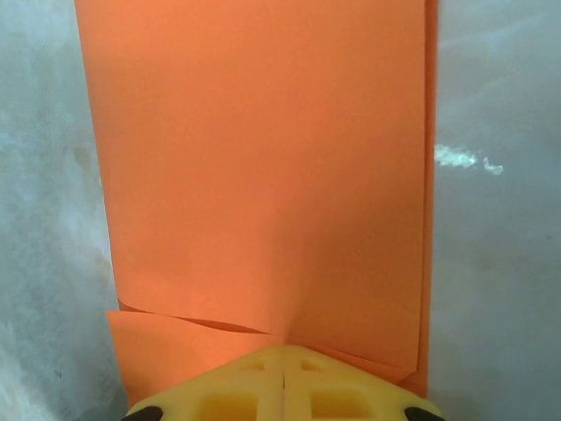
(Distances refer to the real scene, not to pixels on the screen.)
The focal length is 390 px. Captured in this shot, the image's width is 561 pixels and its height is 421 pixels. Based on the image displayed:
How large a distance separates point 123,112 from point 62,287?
8.1 cm

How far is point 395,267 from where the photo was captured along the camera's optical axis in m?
0.074

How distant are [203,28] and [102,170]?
5.9 centimetres

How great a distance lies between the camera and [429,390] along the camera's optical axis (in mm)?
73

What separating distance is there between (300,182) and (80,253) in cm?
9.8

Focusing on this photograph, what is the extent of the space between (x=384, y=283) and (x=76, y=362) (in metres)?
0.139

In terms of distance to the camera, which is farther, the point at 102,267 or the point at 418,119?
the point at 102,267

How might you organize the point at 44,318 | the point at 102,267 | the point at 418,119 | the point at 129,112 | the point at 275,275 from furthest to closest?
the point at 44,318, the point at 102,267, the point at 129,112, the point at 275,275, the point at 418,119

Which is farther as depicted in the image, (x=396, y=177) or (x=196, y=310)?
(x=196, y=310)

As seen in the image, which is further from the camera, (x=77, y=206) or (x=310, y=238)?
(x=77, y=206)

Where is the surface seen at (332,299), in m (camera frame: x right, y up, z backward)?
(0.011, -0.019, -0.083)

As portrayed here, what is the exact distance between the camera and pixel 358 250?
0.257ft

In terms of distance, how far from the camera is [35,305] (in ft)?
0.553

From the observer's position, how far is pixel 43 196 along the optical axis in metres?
0.149

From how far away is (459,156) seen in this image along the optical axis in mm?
65

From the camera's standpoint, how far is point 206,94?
0.095 m

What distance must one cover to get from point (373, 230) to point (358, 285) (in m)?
0.012

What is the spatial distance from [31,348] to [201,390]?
154 millimetres

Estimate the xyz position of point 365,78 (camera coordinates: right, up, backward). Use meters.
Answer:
(0.016, 0.025, -0.072)

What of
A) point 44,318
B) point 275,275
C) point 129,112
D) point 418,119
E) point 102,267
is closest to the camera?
point 418,119

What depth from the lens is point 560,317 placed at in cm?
6.0

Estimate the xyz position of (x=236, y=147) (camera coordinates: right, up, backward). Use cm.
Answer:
(-1.0, 1.5, -9.2)

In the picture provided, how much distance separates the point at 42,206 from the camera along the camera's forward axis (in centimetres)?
15.0
